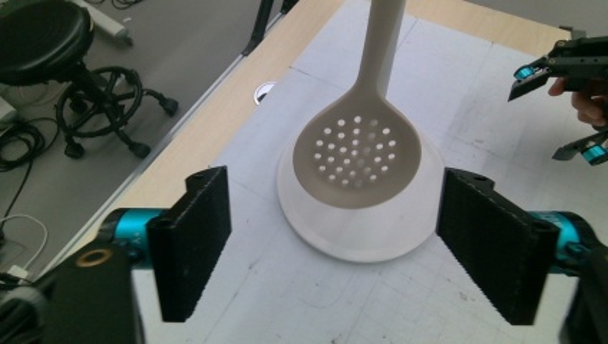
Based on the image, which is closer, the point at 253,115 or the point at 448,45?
the point at 253,115

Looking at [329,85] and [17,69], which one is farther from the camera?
[17,69]

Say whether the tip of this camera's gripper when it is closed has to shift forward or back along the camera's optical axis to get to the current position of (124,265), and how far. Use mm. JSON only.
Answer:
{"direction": "back", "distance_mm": 52}

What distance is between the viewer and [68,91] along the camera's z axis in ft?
3.983

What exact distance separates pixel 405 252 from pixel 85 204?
4.024 ft

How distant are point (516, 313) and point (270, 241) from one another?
0.313 meters

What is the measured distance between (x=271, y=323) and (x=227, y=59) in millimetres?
1299

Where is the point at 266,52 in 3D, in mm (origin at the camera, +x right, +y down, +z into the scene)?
(-62, -200, 523)

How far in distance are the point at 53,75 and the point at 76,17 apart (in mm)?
189

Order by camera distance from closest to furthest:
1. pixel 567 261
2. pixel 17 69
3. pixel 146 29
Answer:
pixel 567 261, pixel 17 69, pixel 146 29

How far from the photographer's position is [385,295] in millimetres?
333

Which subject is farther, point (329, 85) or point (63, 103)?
point (63, 103)

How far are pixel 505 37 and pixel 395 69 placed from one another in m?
0.201

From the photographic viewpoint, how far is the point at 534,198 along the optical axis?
0.369m

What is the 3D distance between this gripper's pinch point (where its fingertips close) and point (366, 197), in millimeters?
180

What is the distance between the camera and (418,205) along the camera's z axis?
363 millimetres

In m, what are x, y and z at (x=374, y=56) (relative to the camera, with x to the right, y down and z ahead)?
(0.051, -0.081, 0.219)

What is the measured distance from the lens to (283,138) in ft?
1.417

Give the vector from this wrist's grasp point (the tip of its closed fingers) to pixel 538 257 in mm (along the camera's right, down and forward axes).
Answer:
(41, 12, -45)

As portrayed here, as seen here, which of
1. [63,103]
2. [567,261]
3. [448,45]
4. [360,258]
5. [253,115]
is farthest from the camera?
[63,103]

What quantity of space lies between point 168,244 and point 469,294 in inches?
13.83

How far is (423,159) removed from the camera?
388mm

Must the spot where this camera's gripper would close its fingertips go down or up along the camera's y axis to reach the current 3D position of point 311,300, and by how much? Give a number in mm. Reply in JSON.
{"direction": "down", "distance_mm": 134}

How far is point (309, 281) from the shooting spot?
0.345 metres

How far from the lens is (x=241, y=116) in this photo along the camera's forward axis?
46.4cm

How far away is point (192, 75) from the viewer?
1370 mm

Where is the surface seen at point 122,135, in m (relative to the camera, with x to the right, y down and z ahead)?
(-0.664, -0.131, 1.140)
